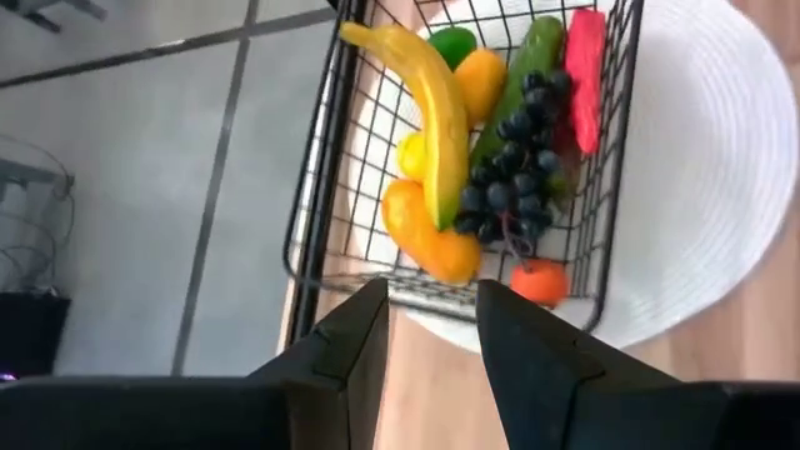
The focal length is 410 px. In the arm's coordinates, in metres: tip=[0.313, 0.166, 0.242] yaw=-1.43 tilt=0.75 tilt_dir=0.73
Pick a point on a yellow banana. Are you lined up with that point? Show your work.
Yellow banana: pixel (430, 113)
Spot straight below the gripper: (560, 321)
Error right in the image ≈ -0.075 m
Error up in the image ≈ 0.165 m
Image right, in the arm's axes = (cos(yaw), sin(yaw)) = (cos(-1.43), sin(-1.43)) = (0.140, -0.990)
Image up, in the arm's axes = (-sin(yaw), cos(yaw)) = (0.990, 0.140)
Move = error right × image right + error up × image up = -0.075 × (0.140, -0.990) + 0.165 × (0.990, 0.140) = (0.153, 0.097) m
New position = tip + move = (0.313, 0.166) + (0.153, 0.097) = (0.466, 0.263) m
Length of the move = √(0.153² + 0.097²) = 0.181 m
Lined up (within 0.02 m)? 0.181 ≥ 0.02, so no
